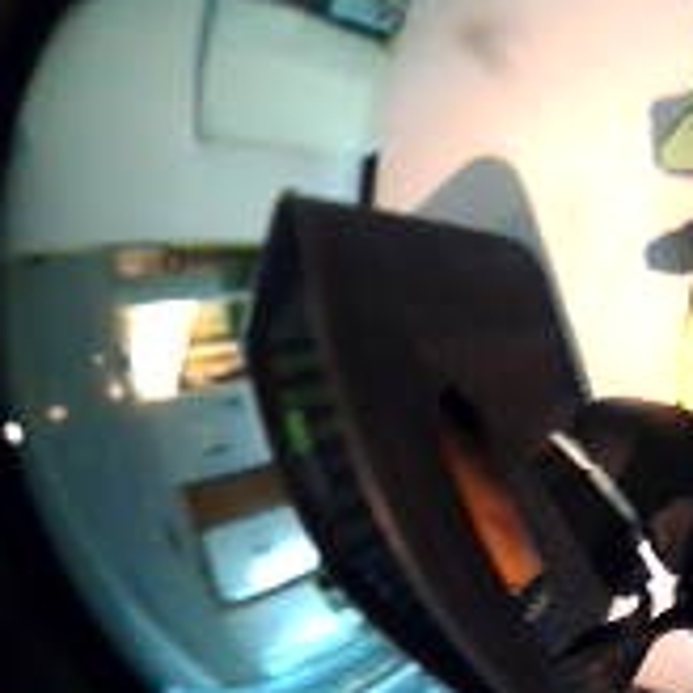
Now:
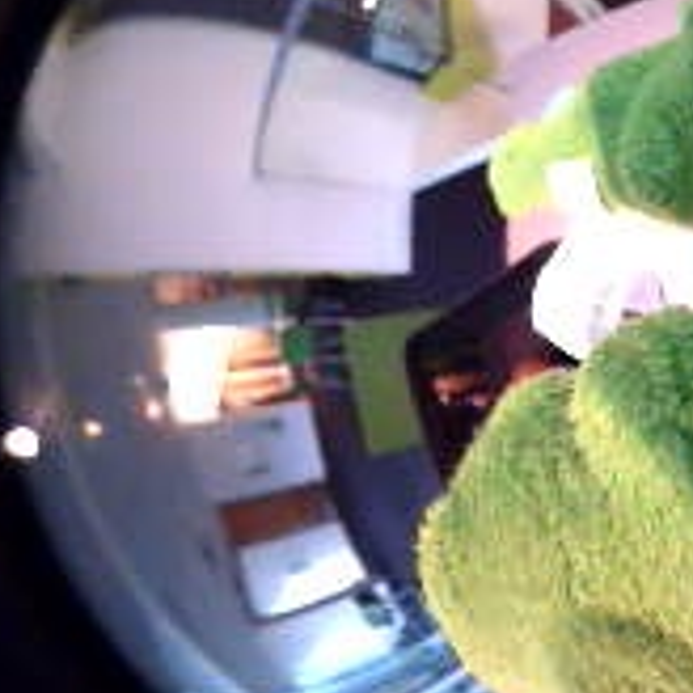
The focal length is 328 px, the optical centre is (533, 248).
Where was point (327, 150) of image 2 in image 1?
[275, 112]
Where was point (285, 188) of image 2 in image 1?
[232, 154]
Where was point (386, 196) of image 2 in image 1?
[336, 161]
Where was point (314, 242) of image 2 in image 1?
[256, 213]
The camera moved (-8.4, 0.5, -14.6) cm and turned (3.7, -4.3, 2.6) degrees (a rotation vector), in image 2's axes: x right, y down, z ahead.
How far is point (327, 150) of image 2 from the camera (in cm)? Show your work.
Same point in image 1: (275, 112)
Lens distortion: too large to triangulate
Estimated depth ≈ 150.8 cm
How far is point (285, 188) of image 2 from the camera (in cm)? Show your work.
Same point in image 1: (232, 154)
Lens distortion: too large to triangulate
Estimated depth ≈ 134.7 cm
